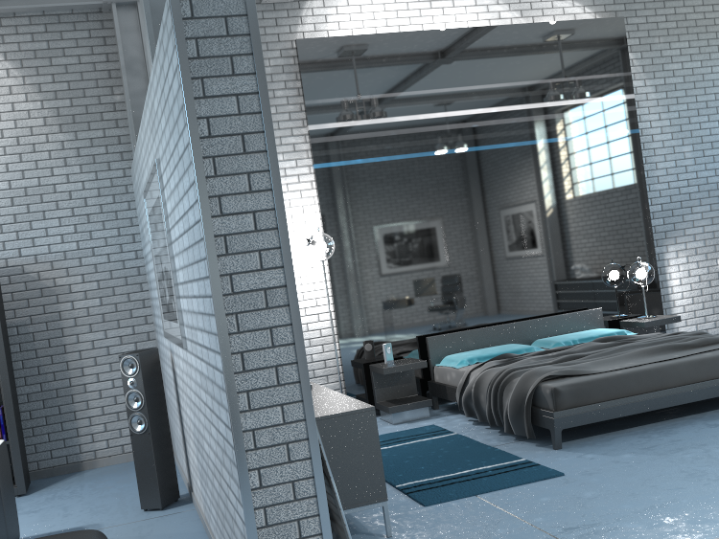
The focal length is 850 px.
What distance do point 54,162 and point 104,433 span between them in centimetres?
236

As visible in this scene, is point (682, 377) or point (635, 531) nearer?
point (635, 531)

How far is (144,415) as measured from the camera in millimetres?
5463

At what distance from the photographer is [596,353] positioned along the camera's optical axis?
21.3ft

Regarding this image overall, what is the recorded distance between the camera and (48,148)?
716cm

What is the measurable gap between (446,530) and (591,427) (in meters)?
2.26

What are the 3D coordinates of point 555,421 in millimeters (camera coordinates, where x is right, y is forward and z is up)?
(1297, 5657, -1010)

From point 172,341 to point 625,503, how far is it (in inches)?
108

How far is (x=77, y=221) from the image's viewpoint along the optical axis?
7.21m

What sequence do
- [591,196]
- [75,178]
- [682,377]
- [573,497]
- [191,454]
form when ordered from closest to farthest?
[573,497], [191,454], [682,377], [75,178], [591,196]

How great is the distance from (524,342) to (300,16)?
145 inches

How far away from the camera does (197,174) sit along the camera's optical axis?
10.0 feet

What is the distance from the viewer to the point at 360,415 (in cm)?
432

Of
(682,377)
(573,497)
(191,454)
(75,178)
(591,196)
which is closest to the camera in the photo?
(573,497)

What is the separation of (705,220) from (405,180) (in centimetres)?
340

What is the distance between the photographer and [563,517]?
14.1 ft

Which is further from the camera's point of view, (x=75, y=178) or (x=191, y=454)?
(x=75, y=178)

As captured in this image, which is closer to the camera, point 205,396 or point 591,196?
point 205,396

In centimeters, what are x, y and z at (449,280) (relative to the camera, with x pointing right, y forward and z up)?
(84, 802, -11)

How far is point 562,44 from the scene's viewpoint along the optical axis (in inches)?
333

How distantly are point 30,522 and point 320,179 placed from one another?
375cm

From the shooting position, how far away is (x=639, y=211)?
8645 mm

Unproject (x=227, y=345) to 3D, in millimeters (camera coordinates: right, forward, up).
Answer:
(-478, 3062, -275)
